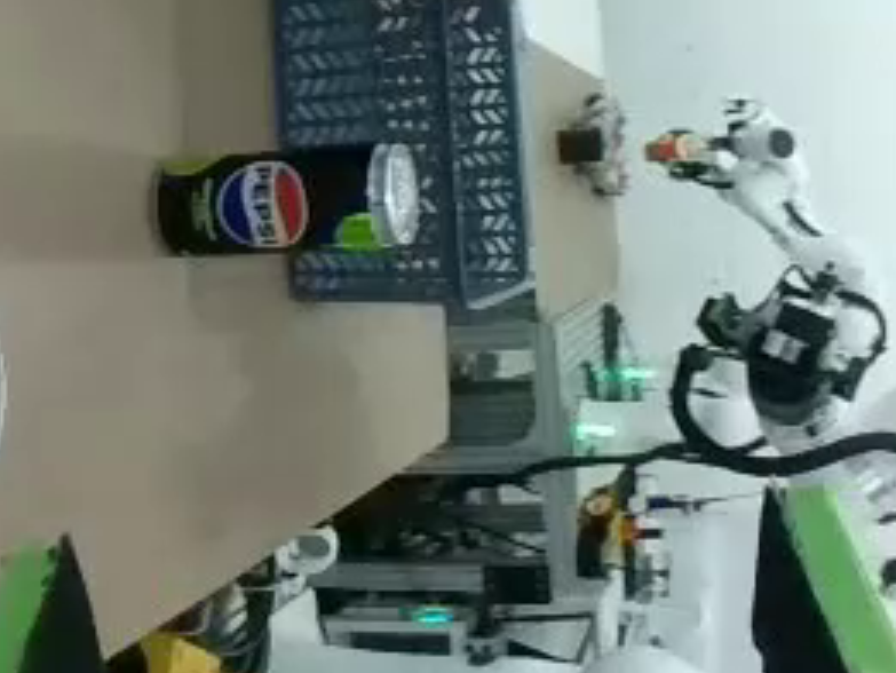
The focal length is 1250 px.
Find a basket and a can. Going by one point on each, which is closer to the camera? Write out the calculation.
Basket: pixel (389, 56), depth ≈ 83.0 cm
Can: pixel (320, 194), depth ≈ 64.6 cm
Comparison: 64.6 < 83.0
Closer: can
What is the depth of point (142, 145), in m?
0.672
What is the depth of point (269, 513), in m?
0.792
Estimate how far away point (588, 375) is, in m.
2.852
